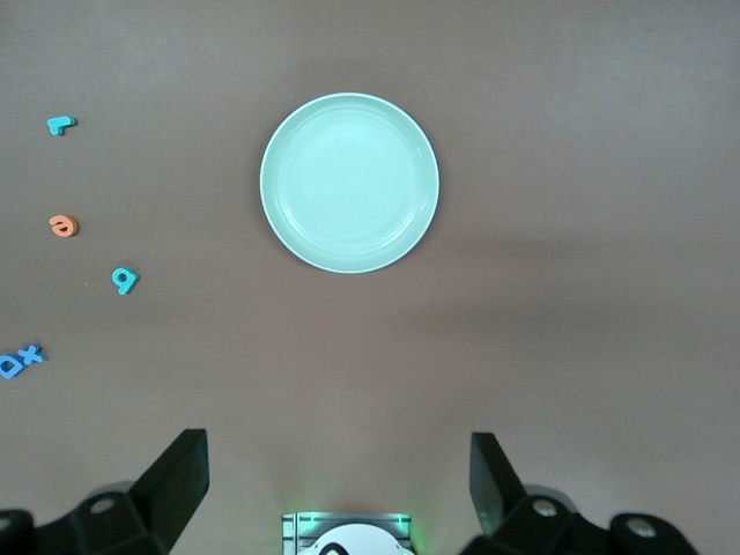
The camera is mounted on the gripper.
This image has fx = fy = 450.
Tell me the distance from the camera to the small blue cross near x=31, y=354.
Around 566 millimetres.
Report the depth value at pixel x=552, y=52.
Around 484 millimetres.
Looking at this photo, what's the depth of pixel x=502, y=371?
Around 606 millimetres.
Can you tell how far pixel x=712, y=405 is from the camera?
Around 635 millimetres.
